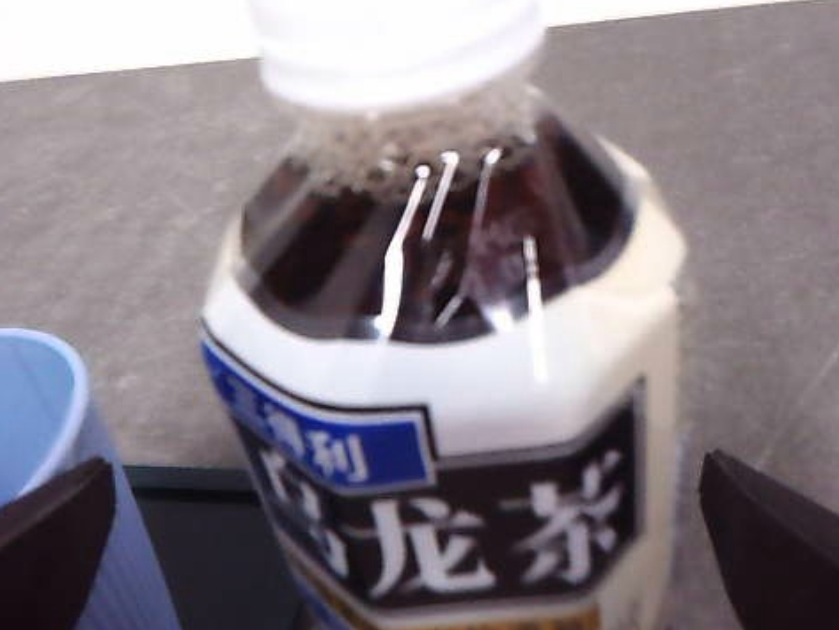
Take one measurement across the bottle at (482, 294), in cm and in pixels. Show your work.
True size: about 5.8 cm
Edges: (206, 294), (676, 294)
Size in the image = 676 - 206 = 470 px
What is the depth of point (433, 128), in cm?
9.2
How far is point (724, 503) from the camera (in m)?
0.113
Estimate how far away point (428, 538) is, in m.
0.090
